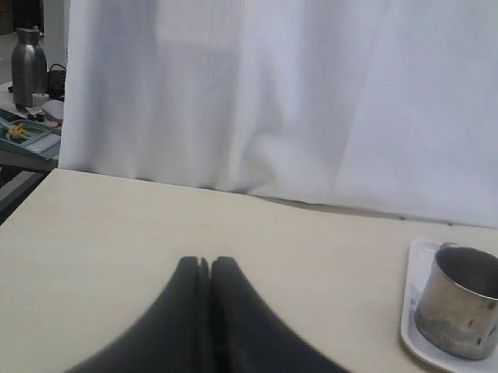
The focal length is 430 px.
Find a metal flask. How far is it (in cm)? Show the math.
Location: (29, 65)
Edge pixels: (29, 29), (29, 106)
Size in pixels = 106 - 29 = 77 px
True size: about 17.2 cm
Distance from the camera = focal length * true size / size in pixels = 430 * 17.2 / 77 = 96.1 cm
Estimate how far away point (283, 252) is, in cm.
56.2
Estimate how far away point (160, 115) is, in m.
0.652
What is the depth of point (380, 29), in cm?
59.2
